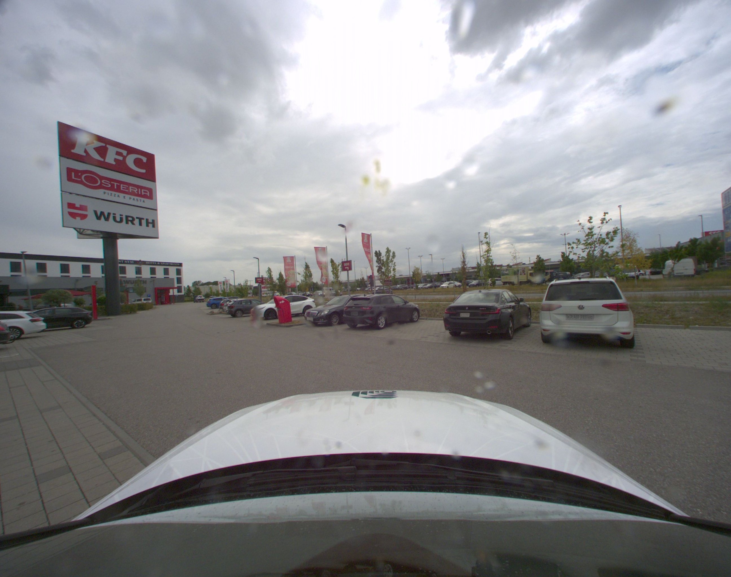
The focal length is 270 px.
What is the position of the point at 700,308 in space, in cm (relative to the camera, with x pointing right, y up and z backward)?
(1556, -102, -1290)

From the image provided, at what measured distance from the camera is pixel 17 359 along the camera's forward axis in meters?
8.41

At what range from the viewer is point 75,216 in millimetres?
27946

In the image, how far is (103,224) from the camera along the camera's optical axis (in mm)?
29781

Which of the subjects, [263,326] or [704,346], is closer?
[704,346]

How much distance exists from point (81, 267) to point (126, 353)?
101543 millimetres

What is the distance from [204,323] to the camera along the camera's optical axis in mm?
18935

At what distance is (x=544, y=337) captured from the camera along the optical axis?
6.93 metres

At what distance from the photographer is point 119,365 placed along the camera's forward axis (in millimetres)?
6878

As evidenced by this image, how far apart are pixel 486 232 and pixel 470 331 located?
36.2 ft

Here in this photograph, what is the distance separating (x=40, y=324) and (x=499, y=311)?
22.2m

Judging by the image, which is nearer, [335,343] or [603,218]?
[335,343]

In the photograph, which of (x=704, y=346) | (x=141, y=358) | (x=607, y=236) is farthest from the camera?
(x=607, y=236)

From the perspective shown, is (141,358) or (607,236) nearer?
(141,358)

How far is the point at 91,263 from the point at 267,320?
96583 millimetres

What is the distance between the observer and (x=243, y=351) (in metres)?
7.75

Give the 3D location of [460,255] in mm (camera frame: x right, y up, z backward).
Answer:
(8658, 2950, -26452)

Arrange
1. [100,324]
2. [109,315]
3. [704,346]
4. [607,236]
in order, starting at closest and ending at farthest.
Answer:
[704,346] → [607,236] → [100,324] → [109,315]

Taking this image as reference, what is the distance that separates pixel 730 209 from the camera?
1514cm

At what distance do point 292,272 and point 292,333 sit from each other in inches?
990

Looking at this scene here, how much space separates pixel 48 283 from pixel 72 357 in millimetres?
68025

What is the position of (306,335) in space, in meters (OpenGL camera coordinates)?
(-2.43, -1.82, -10.37)

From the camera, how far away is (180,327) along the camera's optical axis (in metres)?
16.6
